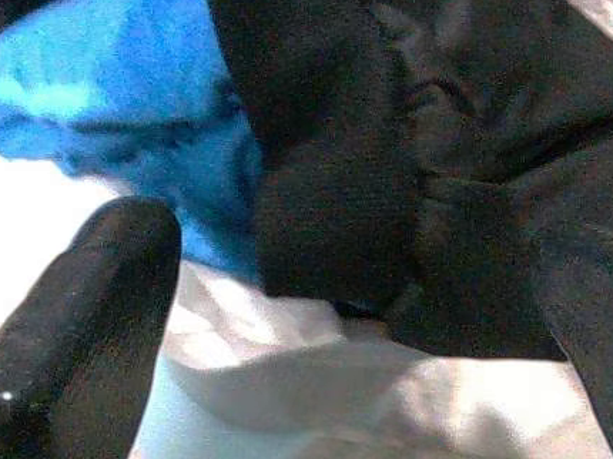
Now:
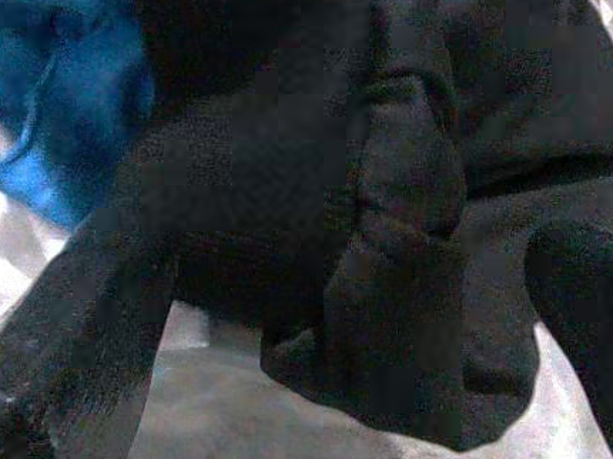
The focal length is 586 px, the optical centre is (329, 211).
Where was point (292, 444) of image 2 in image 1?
out of view
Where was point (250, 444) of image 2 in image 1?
out of view
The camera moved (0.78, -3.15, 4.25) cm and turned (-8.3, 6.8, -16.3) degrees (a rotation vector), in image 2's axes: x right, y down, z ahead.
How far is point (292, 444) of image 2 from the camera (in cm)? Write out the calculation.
In image 1: out of view, so can't triangulate
Depth by eye: about 76.9 cm
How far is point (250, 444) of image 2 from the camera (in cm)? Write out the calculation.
In image 1: out of view, so can't triangulate
Depth by eye: about 75.2 cm
